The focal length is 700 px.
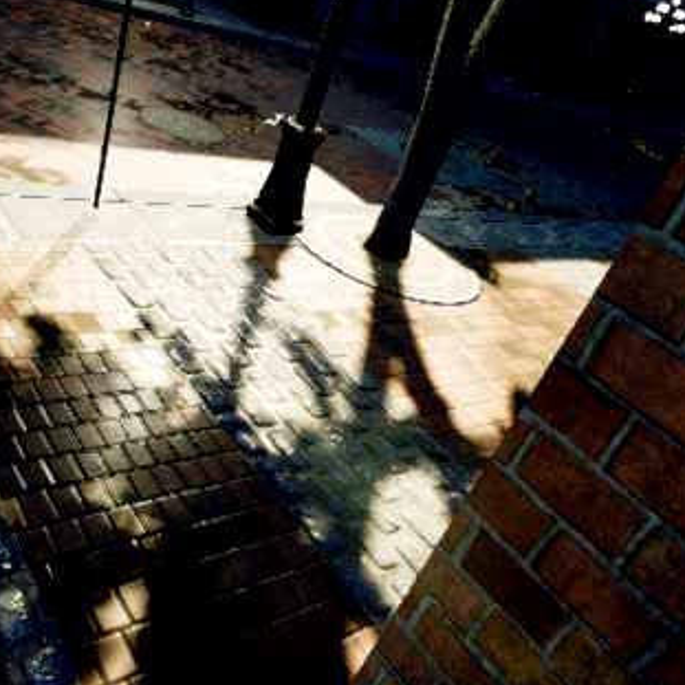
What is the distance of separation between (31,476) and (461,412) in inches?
107

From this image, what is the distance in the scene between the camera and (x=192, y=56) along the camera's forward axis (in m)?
11.6

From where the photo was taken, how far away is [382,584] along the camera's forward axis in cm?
300

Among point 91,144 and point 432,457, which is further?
point 91,144

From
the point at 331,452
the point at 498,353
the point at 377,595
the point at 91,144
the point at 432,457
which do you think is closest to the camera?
the point at 377,595

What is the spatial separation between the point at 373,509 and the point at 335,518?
24 centimetres

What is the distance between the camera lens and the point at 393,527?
132 inches

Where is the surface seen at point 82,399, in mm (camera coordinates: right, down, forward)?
(-1282, 288, 3369)

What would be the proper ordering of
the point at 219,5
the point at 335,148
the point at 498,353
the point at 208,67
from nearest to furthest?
the point at 498,353
the point at 335,148
the point at 208,67
the point at 219,5

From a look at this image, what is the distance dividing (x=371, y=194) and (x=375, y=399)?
463cm

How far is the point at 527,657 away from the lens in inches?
46.2

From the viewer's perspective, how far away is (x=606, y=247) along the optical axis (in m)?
9.56

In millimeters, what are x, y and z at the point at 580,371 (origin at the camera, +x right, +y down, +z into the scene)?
(352, 48, 1082)

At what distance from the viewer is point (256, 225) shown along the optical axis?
19.8 ft

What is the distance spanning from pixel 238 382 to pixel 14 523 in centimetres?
158

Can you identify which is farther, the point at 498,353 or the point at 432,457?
the point at 498,353

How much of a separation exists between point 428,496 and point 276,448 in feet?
2.75

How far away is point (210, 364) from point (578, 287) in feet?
16.2

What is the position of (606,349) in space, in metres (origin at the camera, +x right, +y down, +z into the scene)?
(0.38, 0.01, 1.05)

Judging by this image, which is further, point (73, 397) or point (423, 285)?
point (423, 285)

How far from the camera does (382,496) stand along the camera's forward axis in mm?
3527

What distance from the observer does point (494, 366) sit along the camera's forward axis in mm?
5359

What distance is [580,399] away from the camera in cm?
108
